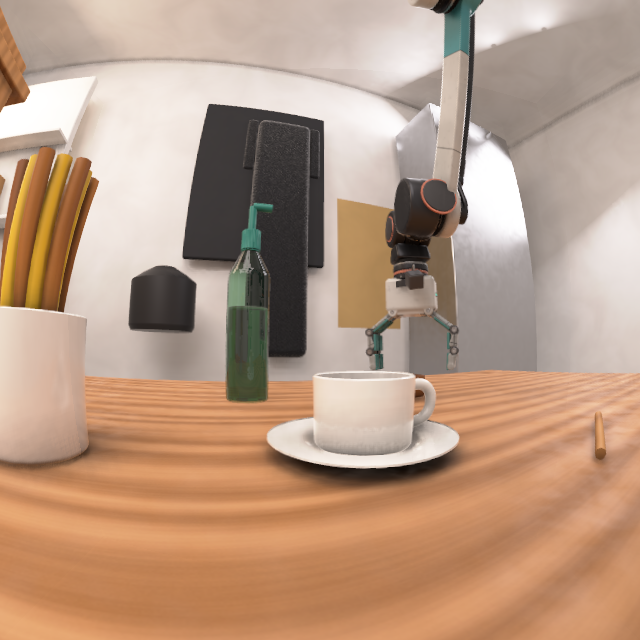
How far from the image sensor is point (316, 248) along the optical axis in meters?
1.589

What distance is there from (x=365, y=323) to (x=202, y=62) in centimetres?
201.0

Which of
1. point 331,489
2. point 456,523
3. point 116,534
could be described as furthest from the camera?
point 331,489

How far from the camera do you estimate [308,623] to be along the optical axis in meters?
0.070

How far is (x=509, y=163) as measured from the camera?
1.746 m

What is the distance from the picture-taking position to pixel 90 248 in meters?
1.285

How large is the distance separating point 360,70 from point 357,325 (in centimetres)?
172.1

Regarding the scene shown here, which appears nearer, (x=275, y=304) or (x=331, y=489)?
(x=331, y=489)

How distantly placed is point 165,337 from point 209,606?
1.486 m

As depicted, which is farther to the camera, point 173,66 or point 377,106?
point 377,106

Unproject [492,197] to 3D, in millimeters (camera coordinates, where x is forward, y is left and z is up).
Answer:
(1621, -1027, 729)

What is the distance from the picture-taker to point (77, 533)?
94 mm

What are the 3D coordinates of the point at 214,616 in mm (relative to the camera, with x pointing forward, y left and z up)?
(68, 34, -97)

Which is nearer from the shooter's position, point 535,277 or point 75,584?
point 75,584

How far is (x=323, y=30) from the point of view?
135.6 centimetres

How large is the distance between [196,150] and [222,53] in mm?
786

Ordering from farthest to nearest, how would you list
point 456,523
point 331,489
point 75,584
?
point 331,489 → point 456,523 → point 75,584

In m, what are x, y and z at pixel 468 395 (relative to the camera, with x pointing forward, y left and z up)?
(0.550, -0.281, -0.143)

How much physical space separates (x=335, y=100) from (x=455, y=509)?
2.310 meters

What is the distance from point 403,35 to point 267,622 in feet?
7.493

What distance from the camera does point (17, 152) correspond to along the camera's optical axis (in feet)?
3.129

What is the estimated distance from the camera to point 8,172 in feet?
3.079

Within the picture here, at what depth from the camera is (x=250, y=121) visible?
1519 millimetres
